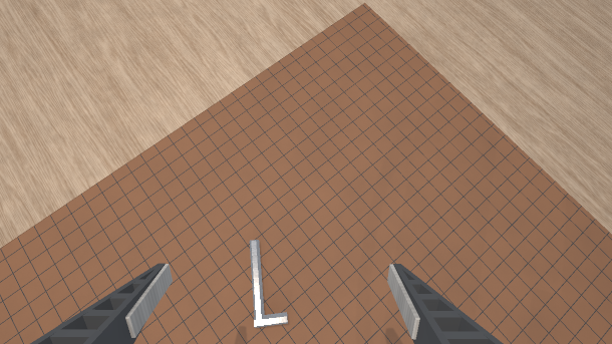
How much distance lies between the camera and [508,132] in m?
1.04

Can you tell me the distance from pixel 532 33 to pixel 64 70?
80.60 inches

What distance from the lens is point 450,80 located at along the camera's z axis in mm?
1090

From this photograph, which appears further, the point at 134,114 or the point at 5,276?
the point at 134,114

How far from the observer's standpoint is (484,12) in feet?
3.89

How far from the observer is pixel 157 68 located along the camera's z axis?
1.05 m

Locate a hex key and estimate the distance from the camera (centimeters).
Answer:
(258, 292), 20.5 centimeters

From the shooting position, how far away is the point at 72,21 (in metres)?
1.09

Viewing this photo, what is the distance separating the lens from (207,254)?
0.711 ft

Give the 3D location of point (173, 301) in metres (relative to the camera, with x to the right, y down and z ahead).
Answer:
(-0.110, 0.107, 0.207)

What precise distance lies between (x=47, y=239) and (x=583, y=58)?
71.15 inches

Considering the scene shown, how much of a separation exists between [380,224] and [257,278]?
0.12m

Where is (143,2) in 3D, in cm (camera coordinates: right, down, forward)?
(-73.7, -77.0, 113.2)

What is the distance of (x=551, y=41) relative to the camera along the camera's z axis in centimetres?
115.9

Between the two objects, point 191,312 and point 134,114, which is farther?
point 134,114

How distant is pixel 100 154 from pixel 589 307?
4.176 ft

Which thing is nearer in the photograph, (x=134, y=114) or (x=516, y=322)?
(x=516, y=322)

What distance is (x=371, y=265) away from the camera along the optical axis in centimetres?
22.0
